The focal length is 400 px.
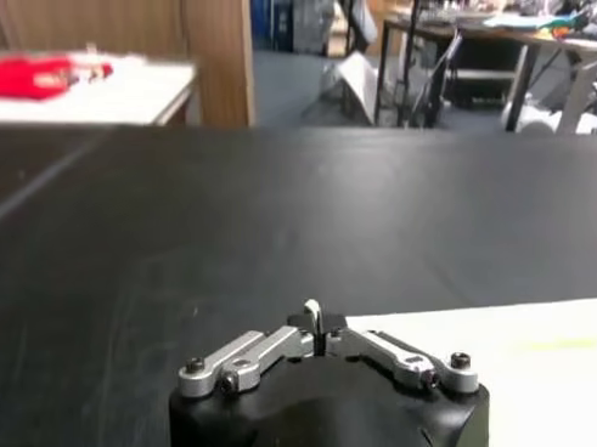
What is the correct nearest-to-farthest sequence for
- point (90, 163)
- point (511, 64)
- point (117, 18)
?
point (90, 163) → point (117, 18) → point (511, 64)

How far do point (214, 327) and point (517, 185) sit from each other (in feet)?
1.082

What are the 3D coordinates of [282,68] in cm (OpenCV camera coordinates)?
(-19.4, -190.3, 491.5)

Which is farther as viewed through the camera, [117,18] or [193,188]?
[117,18]

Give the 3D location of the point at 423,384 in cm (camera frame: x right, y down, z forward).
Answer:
(4.8, 6.2, 15.3)

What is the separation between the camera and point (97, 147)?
0.454 m

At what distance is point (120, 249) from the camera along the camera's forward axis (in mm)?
287

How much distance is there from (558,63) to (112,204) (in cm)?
370.7

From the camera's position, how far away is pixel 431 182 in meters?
0.395

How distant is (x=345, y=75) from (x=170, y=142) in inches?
107.91

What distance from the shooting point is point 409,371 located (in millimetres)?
155

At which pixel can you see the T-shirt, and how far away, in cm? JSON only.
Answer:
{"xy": [544, 363], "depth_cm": 23.4}

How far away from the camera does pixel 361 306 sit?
9.50 inches

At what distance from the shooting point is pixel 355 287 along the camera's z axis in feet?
0.843

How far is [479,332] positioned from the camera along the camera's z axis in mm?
248

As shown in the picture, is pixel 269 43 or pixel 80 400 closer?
pixel 80 400

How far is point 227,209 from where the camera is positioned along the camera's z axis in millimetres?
342

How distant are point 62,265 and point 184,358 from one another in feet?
0.418
